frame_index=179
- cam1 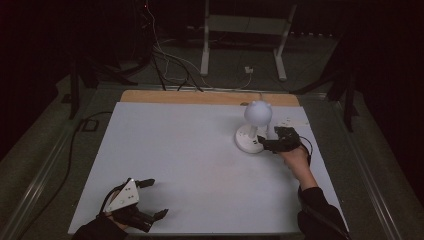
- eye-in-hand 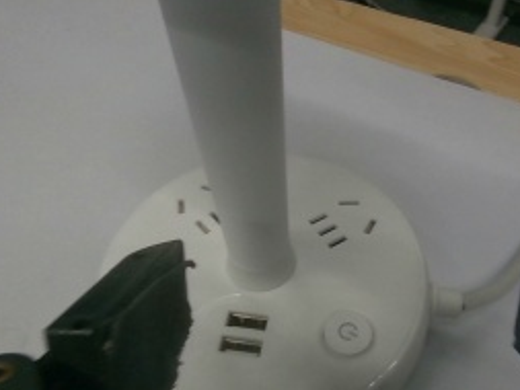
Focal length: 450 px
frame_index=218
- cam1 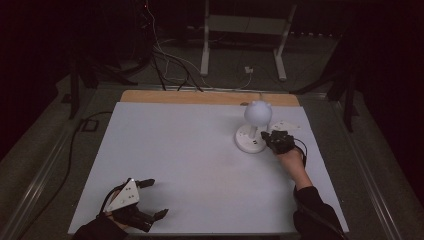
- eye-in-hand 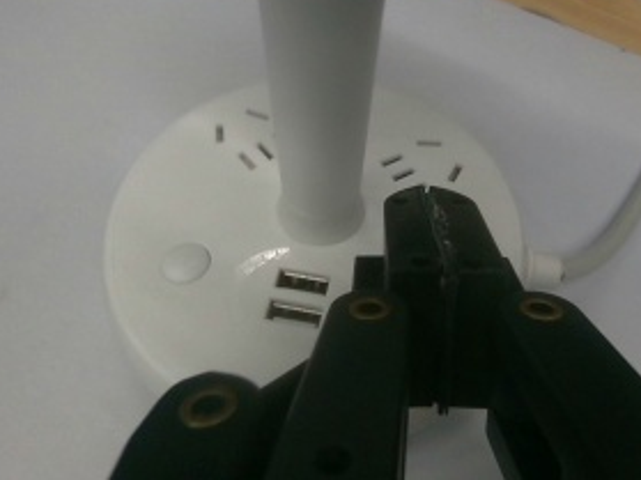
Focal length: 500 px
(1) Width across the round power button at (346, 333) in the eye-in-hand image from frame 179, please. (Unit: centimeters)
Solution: ~1.5 centimeters
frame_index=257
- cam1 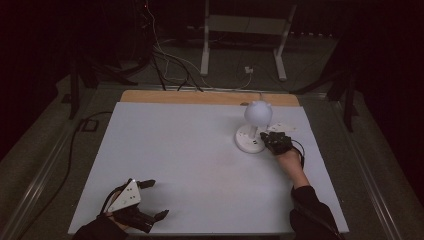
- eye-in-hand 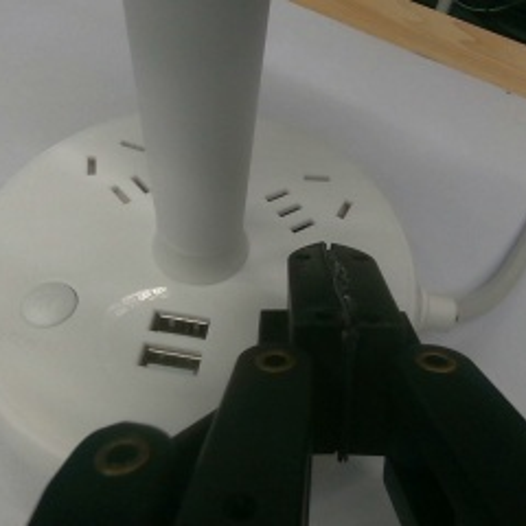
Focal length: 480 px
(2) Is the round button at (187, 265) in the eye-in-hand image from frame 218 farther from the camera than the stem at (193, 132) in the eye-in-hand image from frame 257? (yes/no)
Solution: Yes
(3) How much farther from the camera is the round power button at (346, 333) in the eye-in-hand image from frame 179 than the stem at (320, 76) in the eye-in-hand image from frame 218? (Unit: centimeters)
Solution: 4.7 centimeters
